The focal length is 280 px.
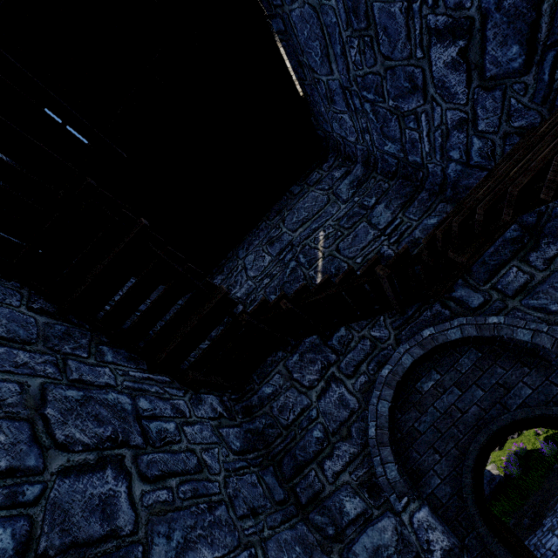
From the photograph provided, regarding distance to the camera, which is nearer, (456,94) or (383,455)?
(456,94)

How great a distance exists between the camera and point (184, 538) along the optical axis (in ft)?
9.21

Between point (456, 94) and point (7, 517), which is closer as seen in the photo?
point (7, 517)

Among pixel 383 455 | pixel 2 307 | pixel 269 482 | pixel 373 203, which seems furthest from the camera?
pixel 373 203

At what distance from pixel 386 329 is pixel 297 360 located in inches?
71.8

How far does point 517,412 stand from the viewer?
13.2 ft

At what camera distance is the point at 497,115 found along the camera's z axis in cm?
362

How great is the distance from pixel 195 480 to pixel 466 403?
13.7ft

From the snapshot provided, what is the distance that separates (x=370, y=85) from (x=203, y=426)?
6.34 m

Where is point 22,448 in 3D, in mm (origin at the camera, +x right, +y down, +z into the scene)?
(-2189, 1446, 2379)

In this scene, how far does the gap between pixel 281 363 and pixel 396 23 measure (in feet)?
18.7

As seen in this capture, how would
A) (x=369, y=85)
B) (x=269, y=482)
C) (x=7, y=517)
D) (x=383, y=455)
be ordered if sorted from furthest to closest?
(x=369, y=85) → (x=269, y=482) → (x=383, y=455) → (x=7, y=517)

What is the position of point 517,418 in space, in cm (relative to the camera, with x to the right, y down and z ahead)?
(342, 200, 400)

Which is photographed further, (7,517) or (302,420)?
(302,420)

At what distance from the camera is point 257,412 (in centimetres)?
549

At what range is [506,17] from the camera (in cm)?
280

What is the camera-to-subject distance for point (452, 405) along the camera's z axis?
4.52m

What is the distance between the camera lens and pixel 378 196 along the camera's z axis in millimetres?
6367

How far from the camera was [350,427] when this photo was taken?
15.2 ft

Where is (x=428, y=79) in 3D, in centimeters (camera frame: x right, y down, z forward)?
(212, -282, 395)

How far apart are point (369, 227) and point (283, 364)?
349 cm

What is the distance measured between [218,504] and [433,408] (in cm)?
357

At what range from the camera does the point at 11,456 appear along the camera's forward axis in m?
2.28
